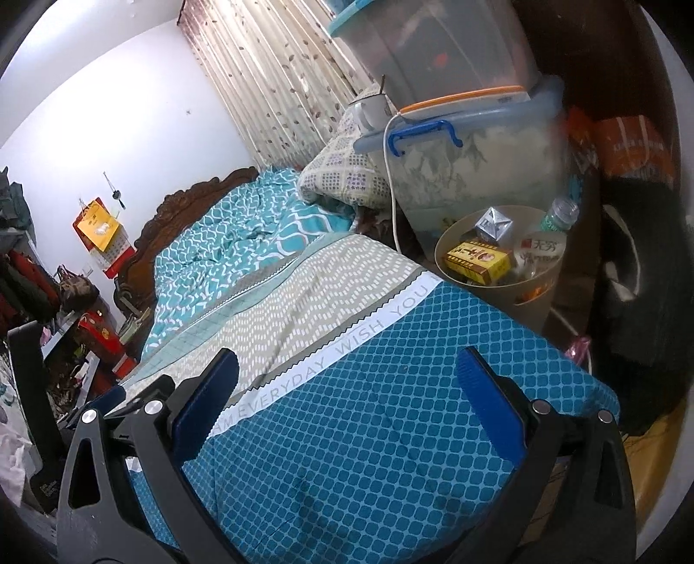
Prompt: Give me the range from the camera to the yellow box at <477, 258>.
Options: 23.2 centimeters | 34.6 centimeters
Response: 34.6 centimeters

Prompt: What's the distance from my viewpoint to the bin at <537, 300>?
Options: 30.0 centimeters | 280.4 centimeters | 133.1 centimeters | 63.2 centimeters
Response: 30.0 centimeters

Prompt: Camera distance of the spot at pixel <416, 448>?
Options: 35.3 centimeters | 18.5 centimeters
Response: 18.5 centimeters

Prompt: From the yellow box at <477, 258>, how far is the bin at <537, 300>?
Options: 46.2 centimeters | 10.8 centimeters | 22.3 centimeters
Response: 10.8 centimeters

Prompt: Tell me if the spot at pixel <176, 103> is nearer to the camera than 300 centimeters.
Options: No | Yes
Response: Yes

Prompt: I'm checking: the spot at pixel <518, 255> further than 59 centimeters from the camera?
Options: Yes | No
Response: No

